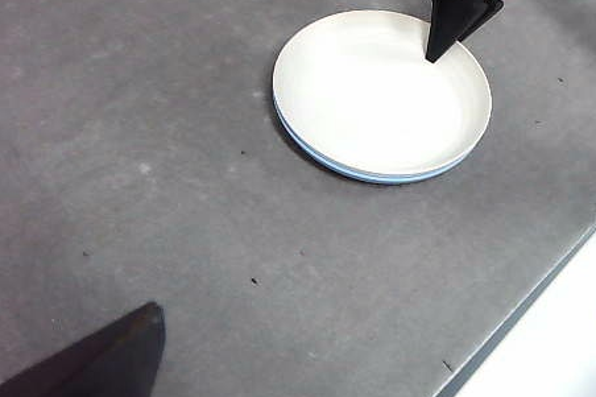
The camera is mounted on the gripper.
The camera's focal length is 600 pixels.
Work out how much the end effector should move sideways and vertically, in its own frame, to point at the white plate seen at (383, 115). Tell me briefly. Move the gripper 6 mm left and 74 mm down.
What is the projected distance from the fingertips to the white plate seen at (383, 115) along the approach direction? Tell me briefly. It's 433 mm.
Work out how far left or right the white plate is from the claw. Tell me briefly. Best guess: 6 mm left.
